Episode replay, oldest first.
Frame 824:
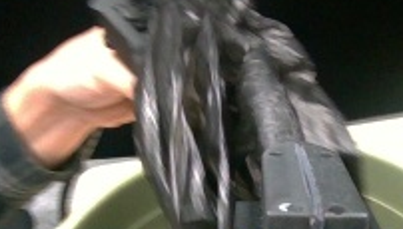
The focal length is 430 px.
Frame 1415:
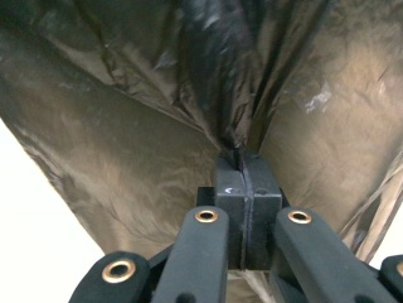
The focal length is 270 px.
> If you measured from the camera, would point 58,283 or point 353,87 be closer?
point 353,87
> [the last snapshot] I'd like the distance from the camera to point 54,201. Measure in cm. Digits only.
25.7
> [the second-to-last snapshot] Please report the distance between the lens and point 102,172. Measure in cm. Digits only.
58.6
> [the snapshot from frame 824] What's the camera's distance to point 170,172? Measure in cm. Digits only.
14.3
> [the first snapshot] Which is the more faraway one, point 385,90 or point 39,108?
point 385,90
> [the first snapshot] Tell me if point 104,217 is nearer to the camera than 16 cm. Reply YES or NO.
NO.
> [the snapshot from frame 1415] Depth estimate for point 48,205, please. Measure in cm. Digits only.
25.5
